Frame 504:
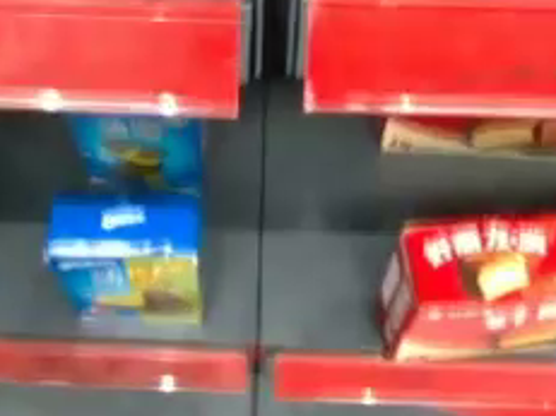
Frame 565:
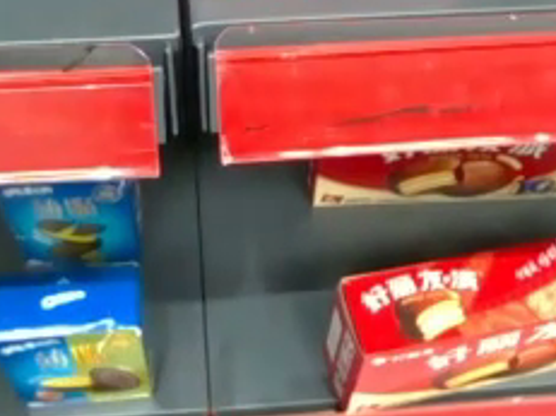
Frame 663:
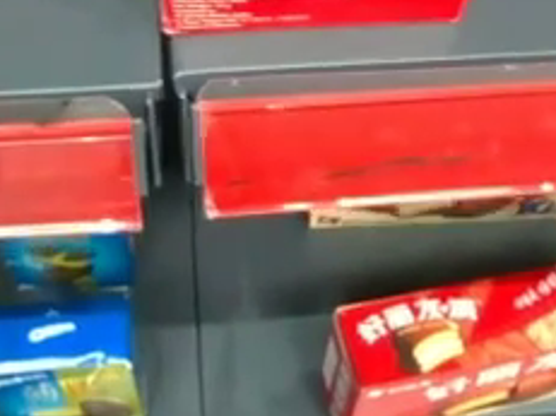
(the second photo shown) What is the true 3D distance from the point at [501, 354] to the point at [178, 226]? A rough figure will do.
approximately 274mm
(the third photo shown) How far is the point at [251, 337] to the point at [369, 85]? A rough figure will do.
approximately 410mm
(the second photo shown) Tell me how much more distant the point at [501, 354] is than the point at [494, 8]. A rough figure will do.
approximately 303mm
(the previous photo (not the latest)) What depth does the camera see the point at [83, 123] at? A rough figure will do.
approximately 250mm
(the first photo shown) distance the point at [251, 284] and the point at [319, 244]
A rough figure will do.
approximately 63mm
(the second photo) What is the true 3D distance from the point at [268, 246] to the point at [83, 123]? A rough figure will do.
approximately 420mm
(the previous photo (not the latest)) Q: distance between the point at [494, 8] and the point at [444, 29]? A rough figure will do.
approximately 18mm
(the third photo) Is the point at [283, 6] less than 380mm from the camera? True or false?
true
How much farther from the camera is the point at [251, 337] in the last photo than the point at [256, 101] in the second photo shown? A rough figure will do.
372mm
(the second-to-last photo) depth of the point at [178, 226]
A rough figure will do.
approximately 669mm
